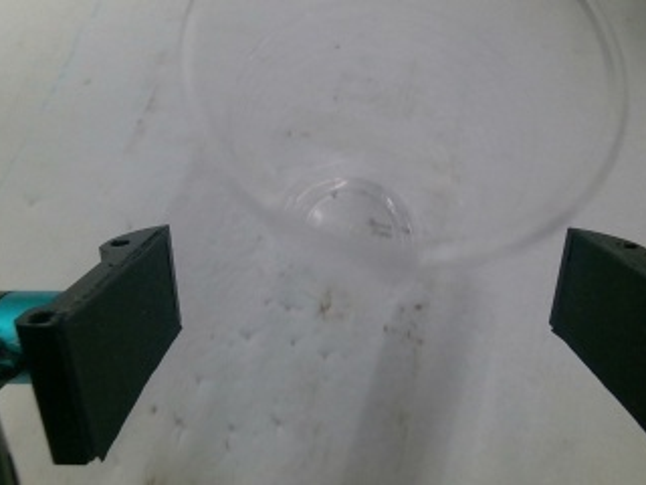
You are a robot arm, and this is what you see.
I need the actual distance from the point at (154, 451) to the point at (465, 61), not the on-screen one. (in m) 0.187
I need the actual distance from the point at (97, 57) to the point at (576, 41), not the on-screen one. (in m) 0.204
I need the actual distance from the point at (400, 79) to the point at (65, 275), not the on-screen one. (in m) 0.146
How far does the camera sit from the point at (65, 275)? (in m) 0.148
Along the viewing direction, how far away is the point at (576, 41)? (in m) 0.192
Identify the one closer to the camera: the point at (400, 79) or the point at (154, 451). point at (154, 451)
